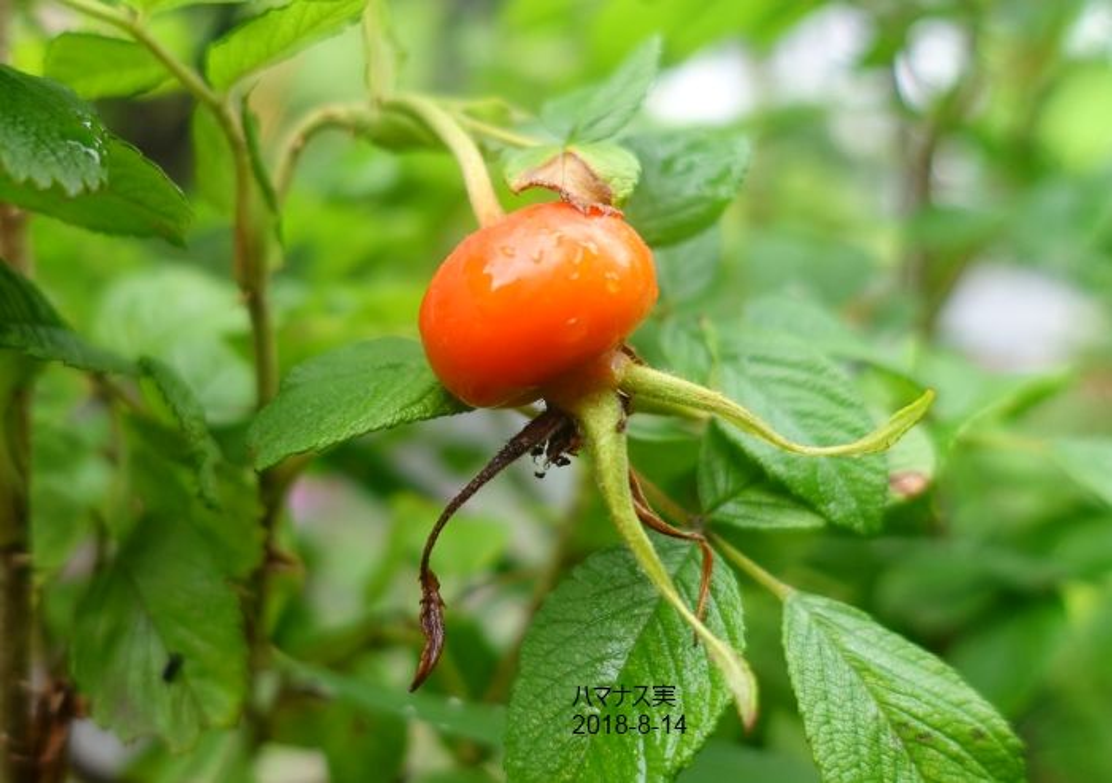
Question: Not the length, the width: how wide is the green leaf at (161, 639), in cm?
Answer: 2.1

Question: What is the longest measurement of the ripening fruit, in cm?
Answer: 2.4

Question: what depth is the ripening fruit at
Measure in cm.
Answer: 16.3

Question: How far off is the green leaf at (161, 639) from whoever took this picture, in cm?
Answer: 20.8

